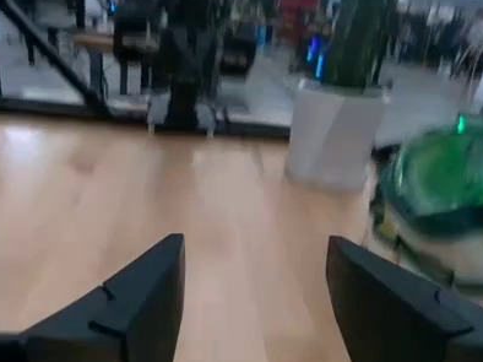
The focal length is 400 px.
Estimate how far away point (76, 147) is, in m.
0.614
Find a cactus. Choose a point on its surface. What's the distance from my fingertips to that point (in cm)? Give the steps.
Where the fingertips would meet: at (260, 254), depth ≈ 10.9 cm
Cactus: at (367, 4), depth ≈ 51.4 cm
Forward = object depth − fingertip depth = 51.4 − 10.9 = 40.5 cm
Right of the fingertips ≈ 17.8 cm
Down from the fingertips ≈ -25.6 cm
Total distance = √(forward² + right² + down²) = √(40.5² + 17.8² + (-25.6)²) = 51.1 cm
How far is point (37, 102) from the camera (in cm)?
73.7
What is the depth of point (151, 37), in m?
0.518
